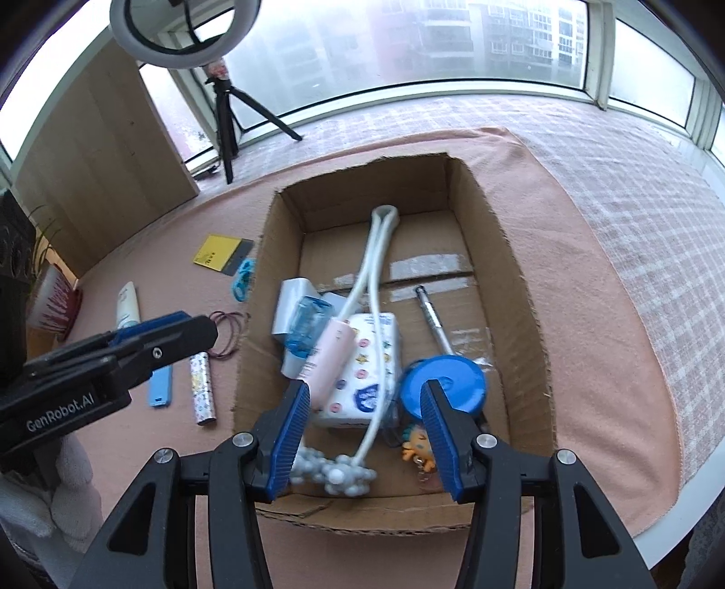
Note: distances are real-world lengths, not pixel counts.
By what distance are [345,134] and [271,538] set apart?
519 mm

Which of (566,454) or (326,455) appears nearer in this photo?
(566,454)

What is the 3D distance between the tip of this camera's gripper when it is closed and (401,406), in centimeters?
3.9

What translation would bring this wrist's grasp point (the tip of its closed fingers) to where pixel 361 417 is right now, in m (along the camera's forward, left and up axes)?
(0.021, 0.002, -0.021)

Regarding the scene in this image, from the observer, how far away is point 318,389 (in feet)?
0.498

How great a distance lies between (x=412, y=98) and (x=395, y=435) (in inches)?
21.98

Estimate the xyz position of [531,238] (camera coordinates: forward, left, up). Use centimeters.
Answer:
(21.9, -15.5, 7.0)

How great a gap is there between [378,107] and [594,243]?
1.430 ft

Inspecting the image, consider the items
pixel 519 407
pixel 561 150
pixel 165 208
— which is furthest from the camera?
pixel 165 208

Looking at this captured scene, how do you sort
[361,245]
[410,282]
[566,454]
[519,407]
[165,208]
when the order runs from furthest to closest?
[165,208]
[361,245]
[410,282]
[519,407]
[566,454]

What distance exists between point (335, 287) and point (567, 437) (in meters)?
0.217

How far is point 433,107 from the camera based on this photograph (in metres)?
0.386

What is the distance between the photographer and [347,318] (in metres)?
0.189

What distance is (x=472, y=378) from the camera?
142mm

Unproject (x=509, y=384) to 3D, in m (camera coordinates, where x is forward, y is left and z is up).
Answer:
(0.157, -0.093, -0.045)

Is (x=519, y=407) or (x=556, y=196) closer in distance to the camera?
(x=519, y=407)

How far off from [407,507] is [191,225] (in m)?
0.447

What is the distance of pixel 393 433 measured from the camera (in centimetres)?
16.3

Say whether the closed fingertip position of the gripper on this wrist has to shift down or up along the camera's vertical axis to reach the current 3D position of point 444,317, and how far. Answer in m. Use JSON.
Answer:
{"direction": "up", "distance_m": 0.034}

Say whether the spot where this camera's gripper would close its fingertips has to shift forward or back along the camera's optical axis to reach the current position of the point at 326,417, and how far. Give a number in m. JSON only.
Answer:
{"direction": "forward", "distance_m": 0.025}

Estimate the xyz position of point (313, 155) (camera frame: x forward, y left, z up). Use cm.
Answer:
(37.1, 7.7, 24.2)

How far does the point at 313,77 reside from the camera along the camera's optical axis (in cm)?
38.5

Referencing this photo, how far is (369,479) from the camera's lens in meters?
0.132

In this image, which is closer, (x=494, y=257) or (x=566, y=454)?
(x=566, y=454)

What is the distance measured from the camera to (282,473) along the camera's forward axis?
75mm

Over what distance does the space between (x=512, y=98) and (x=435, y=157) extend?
420 millimetres

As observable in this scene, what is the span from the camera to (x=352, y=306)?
0.629ft
